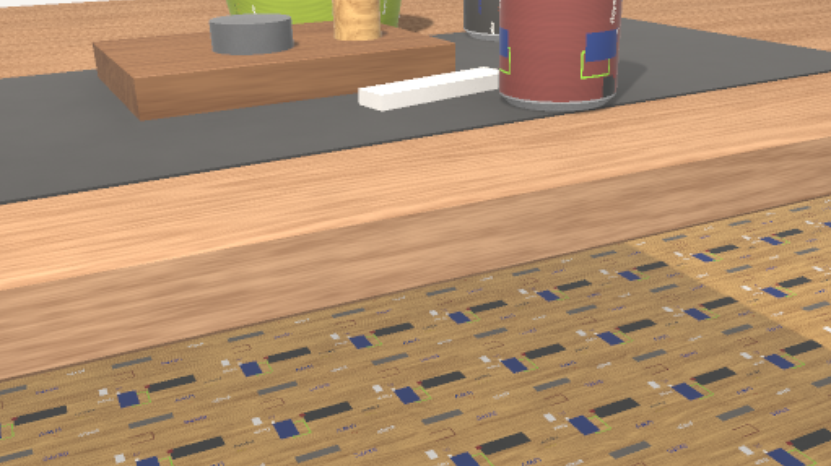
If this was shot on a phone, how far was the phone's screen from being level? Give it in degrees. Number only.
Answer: 69
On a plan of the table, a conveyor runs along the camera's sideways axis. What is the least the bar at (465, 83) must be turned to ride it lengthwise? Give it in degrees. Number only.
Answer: 37
